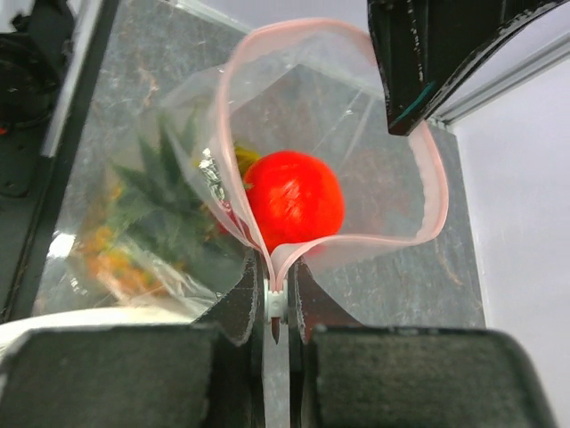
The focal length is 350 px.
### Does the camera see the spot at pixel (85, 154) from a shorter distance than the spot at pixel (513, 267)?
yep

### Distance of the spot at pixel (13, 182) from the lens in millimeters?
about 336 mm

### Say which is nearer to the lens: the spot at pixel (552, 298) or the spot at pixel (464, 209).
the spot at pixel (552, 298)

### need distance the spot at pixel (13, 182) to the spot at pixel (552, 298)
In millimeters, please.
about 776 mm

